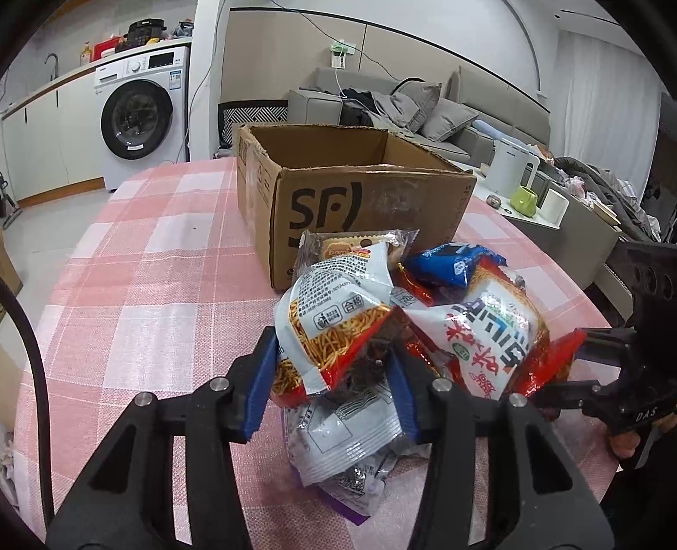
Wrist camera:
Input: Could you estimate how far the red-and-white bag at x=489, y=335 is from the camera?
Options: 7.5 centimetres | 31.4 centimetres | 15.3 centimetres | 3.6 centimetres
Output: 15.3 centimetres
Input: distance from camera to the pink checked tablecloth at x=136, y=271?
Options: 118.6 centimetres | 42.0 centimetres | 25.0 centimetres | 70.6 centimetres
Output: 25.0 centimetres
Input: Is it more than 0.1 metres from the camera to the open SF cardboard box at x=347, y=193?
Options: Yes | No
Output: Yes
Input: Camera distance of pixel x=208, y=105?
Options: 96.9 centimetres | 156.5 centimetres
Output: 156.5 centimetres
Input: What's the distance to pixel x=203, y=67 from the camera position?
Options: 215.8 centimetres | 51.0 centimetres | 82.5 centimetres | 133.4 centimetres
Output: 133.4 centimetres
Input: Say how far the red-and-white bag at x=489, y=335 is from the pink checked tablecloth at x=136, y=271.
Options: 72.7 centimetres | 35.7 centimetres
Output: 35.7 centimetres
